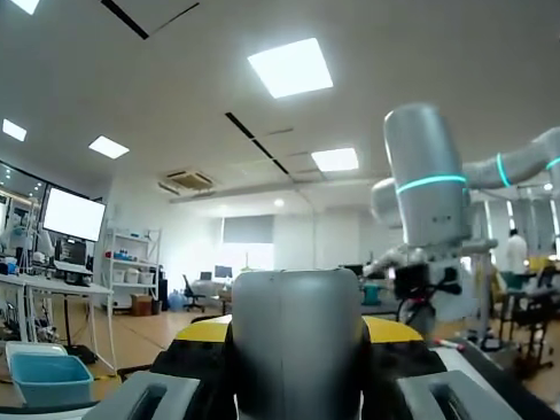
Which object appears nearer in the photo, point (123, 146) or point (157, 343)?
point (157, 343)

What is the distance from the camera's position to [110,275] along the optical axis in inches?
131.37

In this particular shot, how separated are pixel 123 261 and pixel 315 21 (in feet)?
14.640

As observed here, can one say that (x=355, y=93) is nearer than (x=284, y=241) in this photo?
Yes

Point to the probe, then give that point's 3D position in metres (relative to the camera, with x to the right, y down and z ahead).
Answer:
[295,391], at (0.004, 0.061, 0.065)

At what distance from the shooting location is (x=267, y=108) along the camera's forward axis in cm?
243.2

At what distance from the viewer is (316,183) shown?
4.188 meters

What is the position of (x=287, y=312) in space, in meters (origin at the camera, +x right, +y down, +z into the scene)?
(0.002, 0.033, 0.072)

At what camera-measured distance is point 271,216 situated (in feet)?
17.852

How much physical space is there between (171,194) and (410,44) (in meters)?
5.229

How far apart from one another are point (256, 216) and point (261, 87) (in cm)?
370.2

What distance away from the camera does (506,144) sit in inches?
87.23

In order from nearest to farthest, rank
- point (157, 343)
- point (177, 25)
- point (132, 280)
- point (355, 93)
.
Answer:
point (177, 25) < point (355, 93) < point (157, 343) < point (132, 280)

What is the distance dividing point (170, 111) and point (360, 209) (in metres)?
3.929

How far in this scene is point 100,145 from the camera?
2870 mm

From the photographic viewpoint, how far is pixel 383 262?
1.550 m

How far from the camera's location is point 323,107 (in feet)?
7.751

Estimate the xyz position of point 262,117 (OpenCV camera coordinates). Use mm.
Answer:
(-214, -1038, 2598)
